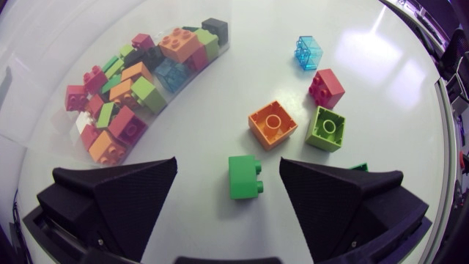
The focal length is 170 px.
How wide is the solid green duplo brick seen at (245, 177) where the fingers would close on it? 2.0 centimeters.
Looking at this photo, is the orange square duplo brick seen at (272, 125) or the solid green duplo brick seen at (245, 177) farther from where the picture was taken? The orange square duplo brick.
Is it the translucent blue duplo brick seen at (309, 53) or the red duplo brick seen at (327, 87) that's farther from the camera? The translucent blue duplo brick.
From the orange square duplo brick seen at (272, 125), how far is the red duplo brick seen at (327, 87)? 6.7 centimeters.
